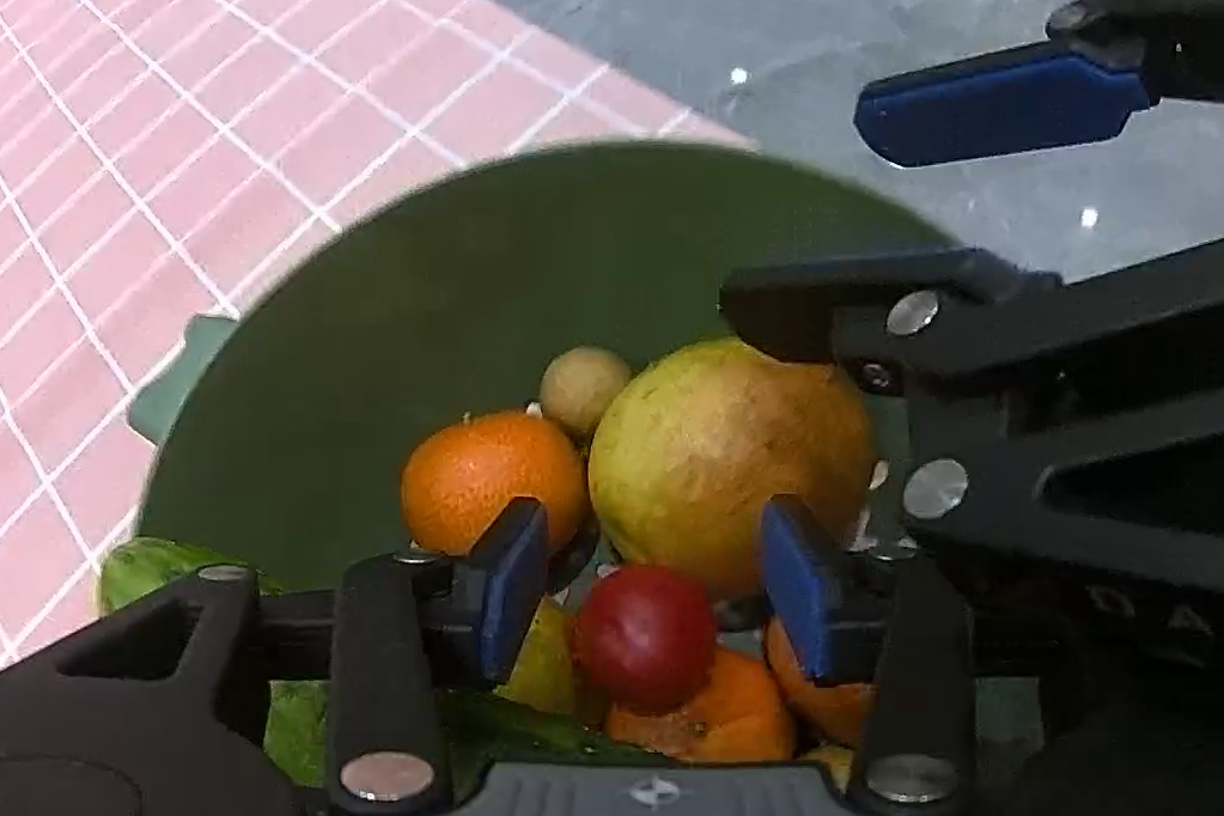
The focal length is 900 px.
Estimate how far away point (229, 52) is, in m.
0.352
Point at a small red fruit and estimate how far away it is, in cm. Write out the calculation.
Location: (645, 626)
Edge pixels: (584, 605), (710, 668)
Size in the image = sqrt((710 - 584)**2 + (668 - 605)**2) = 141 px
Physical size ~ 2.8 cm
Depth = focal length * physical size / size in the image = 900 * 2.8 / 141 = 17.9 cm
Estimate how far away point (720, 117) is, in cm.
85.6
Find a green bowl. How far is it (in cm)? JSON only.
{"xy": [286, 421], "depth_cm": 19.0}
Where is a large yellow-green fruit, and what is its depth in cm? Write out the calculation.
Location: (724, 426)
Edge pixels: (598, 431), (861, 507)
Size in the image = sqrt((861 - 598)**2 + (507 - 431)**2) = 274 px
Physical size ~ 6.0 cm
Depth = focal length * physical size / size in the image = 900 * 6.0 / 274 = 19.7 cm
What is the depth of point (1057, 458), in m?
0.070
